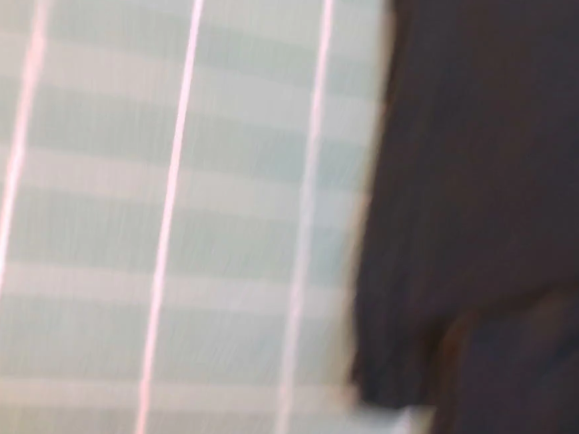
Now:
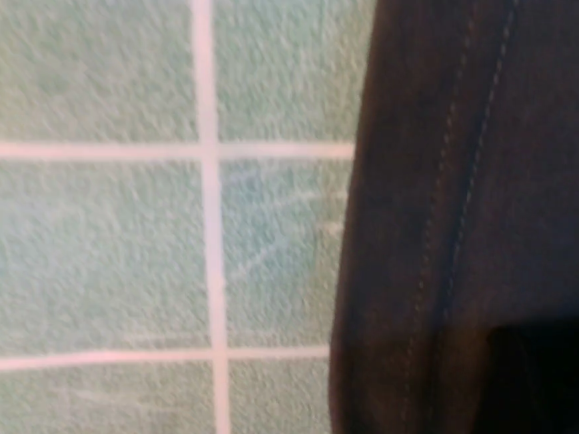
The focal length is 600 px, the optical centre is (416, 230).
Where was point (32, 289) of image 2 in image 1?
[226, 241]
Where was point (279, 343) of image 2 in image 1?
[327, 287]
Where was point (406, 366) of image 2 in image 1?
[387, 308]
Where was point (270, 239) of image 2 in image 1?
[331, 230]
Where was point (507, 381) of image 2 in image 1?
on the gripper
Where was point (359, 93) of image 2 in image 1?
[375, 169]
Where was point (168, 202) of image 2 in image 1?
[292, 207]
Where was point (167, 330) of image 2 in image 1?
[278, 272]
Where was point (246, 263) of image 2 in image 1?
[319, 241]
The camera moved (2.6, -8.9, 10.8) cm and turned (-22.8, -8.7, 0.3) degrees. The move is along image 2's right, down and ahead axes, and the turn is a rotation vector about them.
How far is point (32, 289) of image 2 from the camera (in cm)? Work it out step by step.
In image 1: (226, 241)
Lens distortion: small
With the camera's turn undone = (226, 241) rotated by (22.8, 8.7, -0.3) degrees = (313, -5)
Parallax in y = -5 - 289 = -294 px
Pixels from centre = -5 - 230 = -235 px
Depth = (focal length · move down - pixels from centre · move ahead) / parallax = (600 · (-8.9) - (-235) · 10.8) / (-294) = (-5340 - (-2538)) / (-294) = -2802 / (-294) = 9.5 cm
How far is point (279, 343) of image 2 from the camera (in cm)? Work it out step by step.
In image 1: (327, 287)
Lens distortion: small
With the camera's turn undone = (327, 287) rotated by (22.8, 8.7, -0.3) degrees = (418, 43)
Parallax in y = 43 - 343 = -300 px
Pixels from centre = 43 - 230 = -187 px
Depth = (focal length · move down - pixels from centre · move ahead) / parallax = (600 · (-8.9) - (-187) · 10.8) / (-300) = (-5340 - (-2019.6)) / (-300) = -3320.4 / (-300) = 11.1 cm
